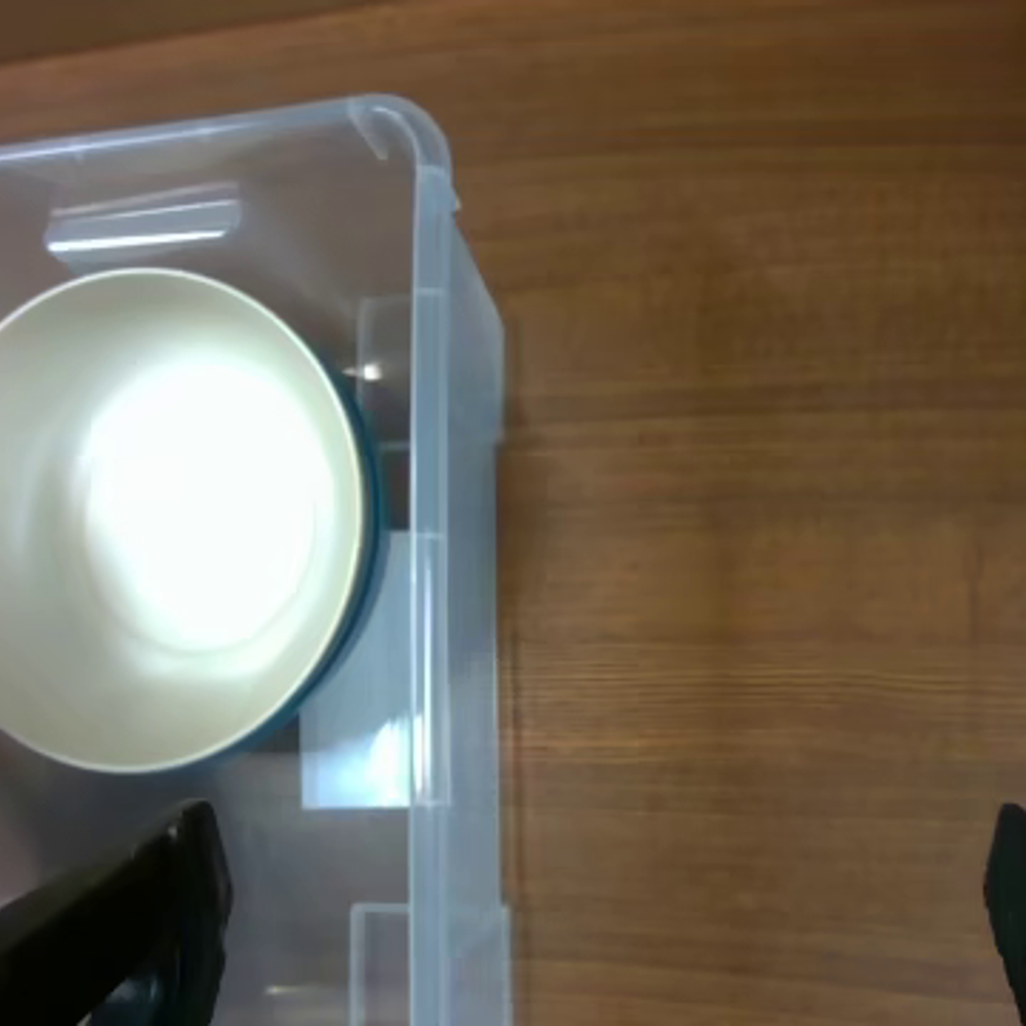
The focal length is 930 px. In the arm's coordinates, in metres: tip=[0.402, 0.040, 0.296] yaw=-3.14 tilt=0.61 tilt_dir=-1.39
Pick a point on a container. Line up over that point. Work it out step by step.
Container: pixel (286, 200)
Going straight down, the gripper lands at: (717, 714)
Gap right in the image ≈ -0.160 m
Gap up in the image ≈ 0.193 m
Image right, in the arm's axes = (cos(yaw), sin(yaw)) = (cos(-3.14), sin(-3.14)) = (-1.000, -0.002)
Image up, in the arm's axes = (-sin(yaw), cos(yaw)) = (0.002, -1.000)
Move = gap right × image right + gap up × image up = -0.160 × (-1.000, -0.002) + 0.193 × (0.002, -1.000) = (0.160, -0.193) m
New position = tip + move = (0.402, 0.040) + (0.160, -0.193) = (0.562, -0.153) m
Length of the move = √(0.160² + (-0.193)²) = 0.251 m
Already lined up (within 0.02 m)? 0.251 ≥ 0.02, so no
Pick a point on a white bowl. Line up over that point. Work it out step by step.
White bowl: pixel (141, 488)
Going straight down, the gripper lands at: (717, 714)
Gap right in the image ≈ -0.253 m
Gap up in the image ≈ 0.094 m
Image right, in the arm's axes = (cos(yaw), sin(yaw)) = (cos(-3.14), sin(-3.14)) = (-1.000, -0.002)
Image up, in the arm's axes = (-sin(yaw), cos(yaw)) = (0.002, -1.000)
Move = gap right × image right + gap up × image up = -0.253 × (-1.000, -0.002) + 0.094 × (0.002, -1.000) = (0.253, -0.093) m
New position = tip + move = (0.402, 0.040) + (0.253, -0.093) = (0.655, -0.053) m
Length of the move = √(0.253² + (-0.093)²) = 0.270 m
Already lined up (within 0.02 m)? 0.270 ≥ 0.02, so no
